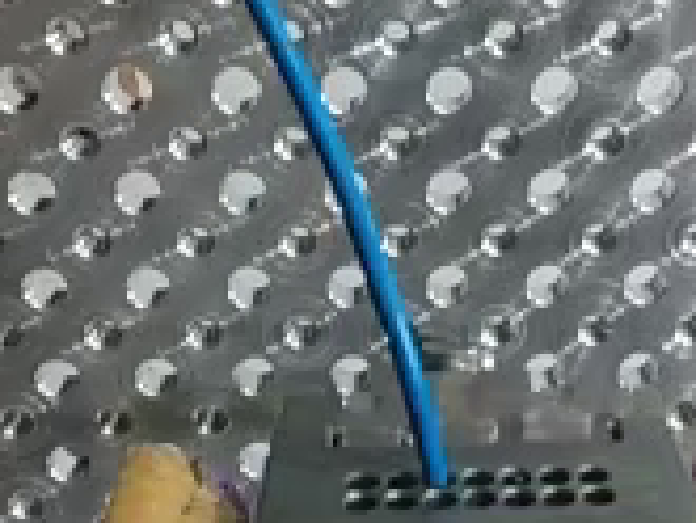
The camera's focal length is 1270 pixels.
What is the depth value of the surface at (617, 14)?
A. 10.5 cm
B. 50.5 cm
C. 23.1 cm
C. 23.1 cm
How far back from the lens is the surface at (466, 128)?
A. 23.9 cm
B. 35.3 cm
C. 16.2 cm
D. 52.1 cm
A. 23.9 cm
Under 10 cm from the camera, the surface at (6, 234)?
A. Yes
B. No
B. No
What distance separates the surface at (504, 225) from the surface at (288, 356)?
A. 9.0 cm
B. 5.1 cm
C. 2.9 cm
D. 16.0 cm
B. 5.1 cm
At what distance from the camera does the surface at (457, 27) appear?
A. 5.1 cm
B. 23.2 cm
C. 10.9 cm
B. 23.2 cm
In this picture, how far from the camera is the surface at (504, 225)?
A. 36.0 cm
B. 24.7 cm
B. 24.7 cm
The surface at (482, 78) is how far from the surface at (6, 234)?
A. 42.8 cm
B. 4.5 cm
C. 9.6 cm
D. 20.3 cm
C. 9.6 cm
